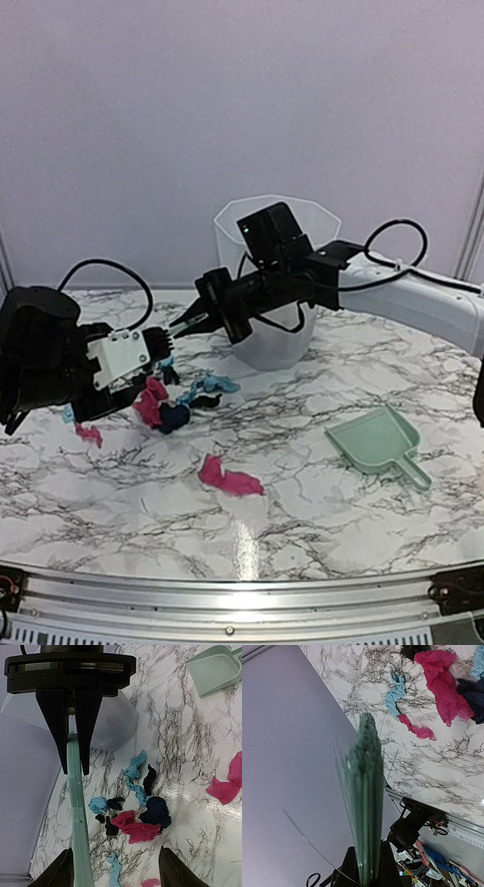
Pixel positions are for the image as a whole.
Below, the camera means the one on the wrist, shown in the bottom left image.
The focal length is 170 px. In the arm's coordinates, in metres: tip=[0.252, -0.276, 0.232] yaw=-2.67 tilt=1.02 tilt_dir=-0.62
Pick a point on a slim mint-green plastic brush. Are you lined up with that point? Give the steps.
Slim mint-green plastic brush: pixel (76, 811)
Where the gripper would land if lowered vertically: (195, 842)
Offset right in the image ~ -0.030 m
Offset up in the image ~ 0.031 m
Image right, in the arm's axes = (cos(yaw), sin(yaw)) = (cos(-2.67), sin(-2.67)) = (-0.891, -0.454)
Image up, in the arm's axes = (-sin(yaw), cos(yaw)) = (0.454, -0.891)
Move = offset right * image right + offset up * image up = -0.030 * (-0.891, -0.454) + 0.031 * (0.454, -0.891) = (0.041, -0.014) m
Goal = tip + move = (0.252, -0.276) + (0.041, -0.014) = (0.293, -0.290) m
Distance to move = sqrt(0.041**2 + (-0.014)**2) = 0.043 m
Lined up (within 0.02 m)? 0.043 >= 0.02, so no
